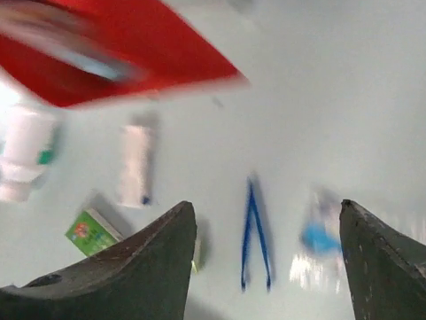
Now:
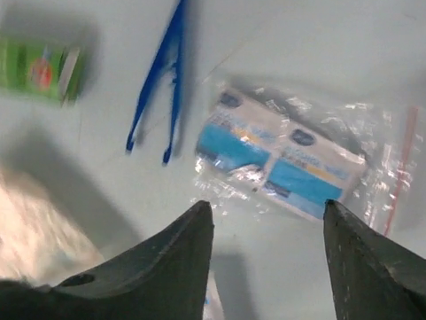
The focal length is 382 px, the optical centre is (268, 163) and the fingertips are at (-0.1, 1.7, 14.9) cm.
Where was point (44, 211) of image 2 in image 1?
out of view
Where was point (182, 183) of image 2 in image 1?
[283, 298]
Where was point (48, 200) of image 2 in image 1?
out of view
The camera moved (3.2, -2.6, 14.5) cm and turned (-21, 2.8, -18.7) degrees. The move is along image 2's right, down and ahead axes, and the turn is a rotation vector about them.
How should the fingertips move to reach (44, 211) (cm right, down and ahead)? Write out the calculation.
Match in image 1: out of view, so can't triangulate
Depth ≈ 24.6 cm
Right of the camera ≈ -14.6 cm
Down from the camera ≈ 3.1 cm
From the fingertips = (right, down, depth) - fingertips = (-14.6, 3.1, 24.6) - (-0.1, 1.7, 14.9) = (-14.5, 1.4, 9.7) cm
Would closing now pinch that exact spot? no
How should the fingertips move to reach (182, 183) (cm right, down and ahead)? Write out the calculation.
Match in image 1: (283, 298)
Lens distortion: small
With the camera's turn undone = (283, 298) rotated by (21, -2.8, 18.7) degrees = (245, 150)
Disparity in x = 245 - 182 = 63 px
Pixels from centre = 245 - 268 = -23 px
Depth = (focal length · move right - pixels from centre · move ahead) / disparity = (382 · 3.2 - (-23) · 14.5) / 63 = (1222.4 - (-333.5)) / 63 = 1555.9 / 63 = 24.7 cm
Right of the camera = (x - centre x) · depth / focal length = (182 - 268) · 24.7 / 382 = -5.6 cm
Down from the camera = (y - centre y) · depth / focal length = (183 - 163) · 24.7 / 382 = 1.3 cm
From the fingertips = (right, down, depth) - fingertips = (-5.6, 1.3, 24.7) - (-0.1, 1.7, 14.9) = (-5.5, -0.4, 9.8) cm
Would closing now pinch that exact spot? no
